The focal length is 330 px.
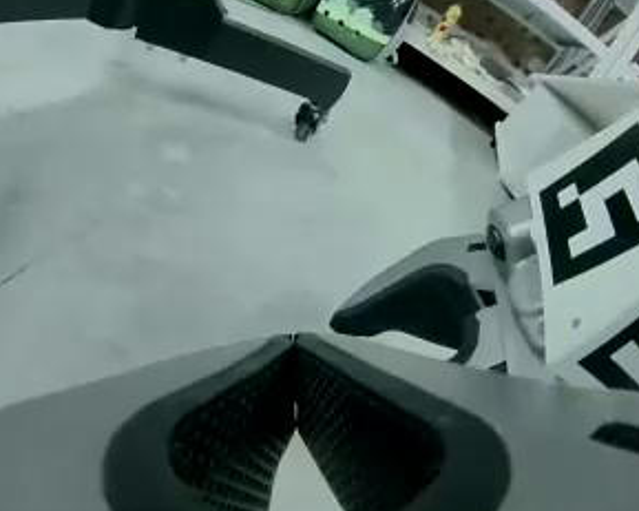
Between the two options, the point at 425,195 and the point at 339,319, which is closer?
the point at 339,319

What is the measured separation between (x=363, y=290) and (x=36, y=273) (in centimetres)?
20.6

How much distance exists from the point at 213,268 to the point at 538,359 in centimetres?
20.6

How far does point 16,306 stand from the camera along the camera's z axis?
0.149m

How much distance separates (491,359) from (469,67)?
58.94 inches

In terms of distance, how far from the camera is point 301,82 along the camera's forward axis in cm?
34.6

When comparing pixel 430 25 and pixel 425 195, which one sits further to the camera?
pixel 430 25

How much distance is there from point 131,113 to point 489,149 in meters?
1.260

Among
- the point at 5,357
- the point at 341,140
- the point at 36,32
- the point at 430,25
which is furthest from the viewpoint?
the point at 430,25

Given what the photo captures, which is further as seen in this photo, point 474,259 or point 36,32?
point 36,32

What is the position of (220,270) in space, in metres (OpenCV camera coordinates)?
(-0.074, 0.013, 0.246)

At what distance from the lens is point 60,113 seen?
0.237 m

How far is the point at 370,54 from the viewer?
1044 mm

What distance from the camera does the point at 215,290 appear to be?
0.234m

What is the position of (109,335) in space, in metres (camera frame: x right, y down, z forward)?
(-0.120, 0.051, 0.176)

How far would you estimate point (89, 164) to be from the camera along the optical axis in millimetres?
229

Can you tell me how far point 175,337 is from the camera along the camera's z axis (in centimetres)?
19.9

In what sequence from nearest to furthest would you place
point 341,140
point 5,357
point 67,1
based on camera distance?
point 5,357 → point 67,1 → point 341,140

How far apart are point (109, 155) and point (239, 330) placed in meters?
0.185

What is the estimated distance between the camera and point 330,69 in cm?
34.4

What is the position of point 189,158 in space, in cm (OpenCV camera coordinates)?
(-12.7, -9.2, 29.9)

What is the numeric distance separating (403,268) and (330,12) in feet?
3.800

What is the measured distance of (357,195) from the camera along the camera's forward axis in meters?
0.422
